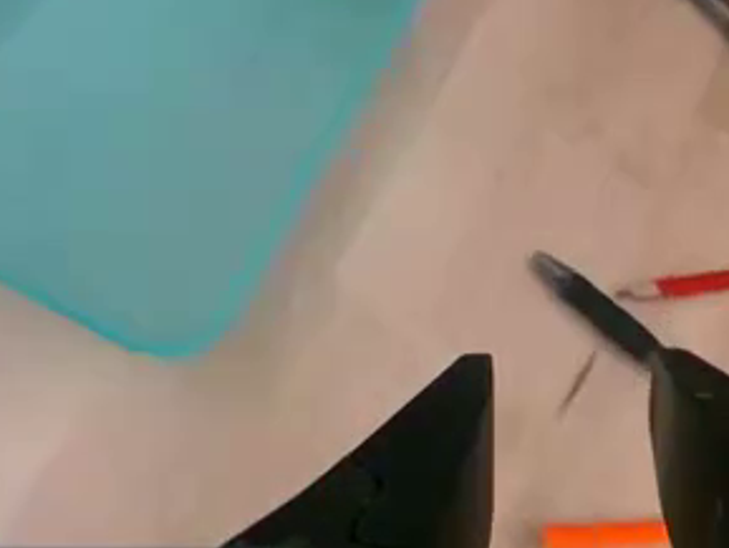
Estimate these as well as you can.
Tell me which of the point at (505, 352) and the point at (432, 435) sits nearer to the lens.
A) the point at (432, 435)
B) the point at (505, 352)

A)

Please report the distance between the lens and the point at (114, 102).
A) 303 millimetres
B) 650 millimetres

A)

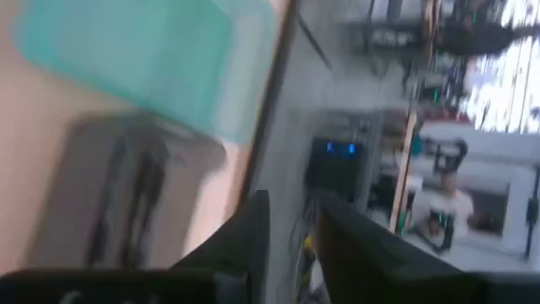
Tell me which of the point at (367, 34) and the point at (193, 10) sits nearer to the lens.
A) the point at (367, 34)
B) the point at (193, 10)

B)

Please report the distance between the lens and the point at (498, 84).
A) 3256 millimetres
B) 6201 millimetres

A)

